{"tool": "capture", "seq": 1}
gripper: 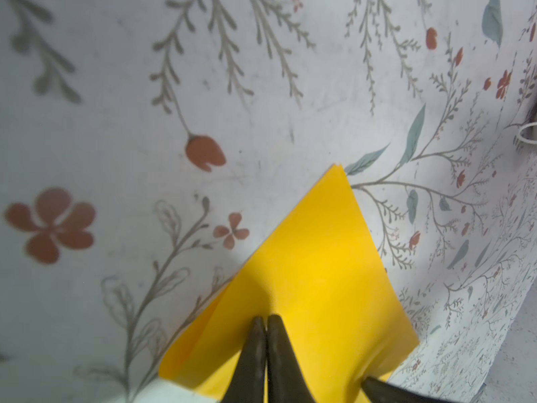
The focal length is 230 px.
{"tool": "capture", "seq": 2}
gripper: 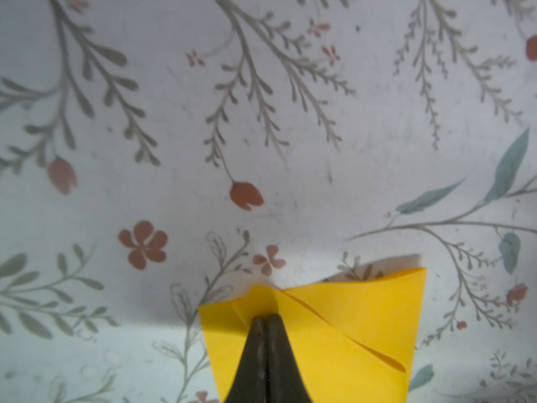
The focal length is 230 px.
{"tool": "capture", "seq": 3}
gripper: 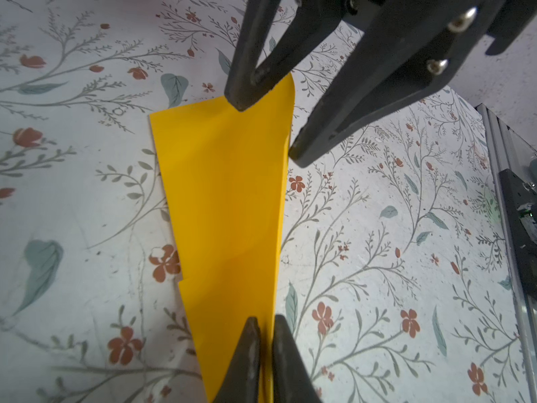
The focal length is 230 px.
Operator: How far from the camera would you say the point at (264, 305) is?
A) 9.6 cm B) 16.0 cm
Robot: A
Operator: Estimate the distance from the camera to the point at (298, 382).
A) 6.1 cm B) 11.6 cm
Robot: A
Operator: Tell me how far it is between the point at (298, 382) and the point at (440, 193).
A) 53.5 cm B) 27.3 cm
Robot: B
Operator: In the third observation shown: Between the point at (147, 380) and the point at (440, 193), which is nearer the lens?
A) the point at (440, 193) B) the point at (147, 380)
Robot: B
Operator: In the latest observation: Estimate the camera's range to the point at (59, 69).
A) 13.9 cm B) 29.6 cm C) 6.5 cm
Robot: A
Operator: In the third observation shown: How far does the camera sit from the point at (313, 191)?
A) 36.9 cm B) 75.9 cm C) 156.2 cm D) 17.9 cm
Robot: D
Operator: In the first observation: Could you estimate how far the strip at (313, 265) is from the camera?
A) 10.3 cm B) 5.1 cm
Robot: A
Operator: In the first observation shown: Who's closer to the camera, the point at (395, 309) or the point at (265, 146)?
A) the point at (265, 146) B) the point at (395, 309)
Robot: A
